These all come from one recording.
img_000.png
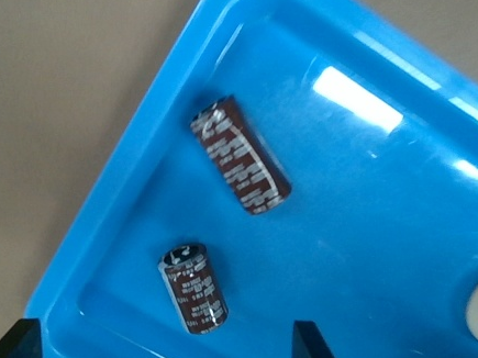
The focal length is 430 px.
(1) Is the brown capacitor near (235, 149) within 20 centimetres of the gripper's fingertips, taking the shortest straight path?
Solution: yep
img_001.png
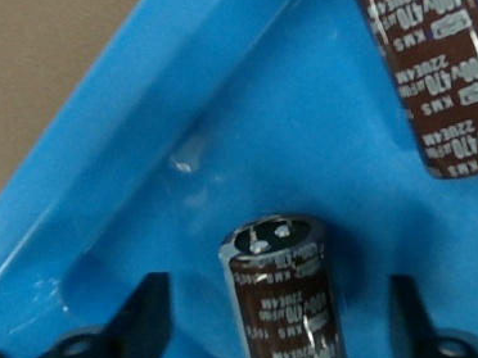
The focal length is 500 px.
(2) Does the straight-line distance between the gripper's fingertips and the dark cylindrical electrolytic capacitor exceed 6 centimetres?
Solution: nope
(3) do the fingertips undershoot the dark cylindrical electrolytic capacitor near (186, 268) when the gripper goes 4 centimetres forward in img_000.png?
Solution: yep
